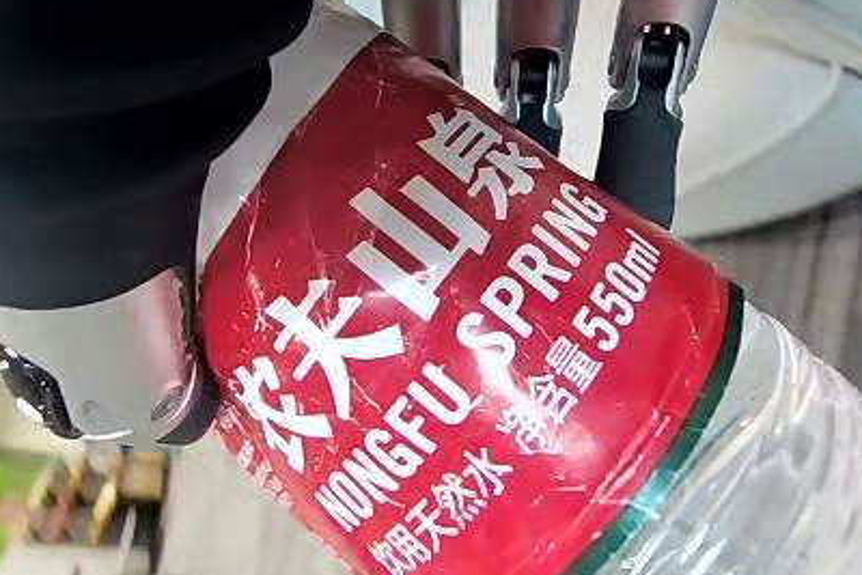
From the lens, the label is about 82 mm away.
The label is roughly 65 mm across.
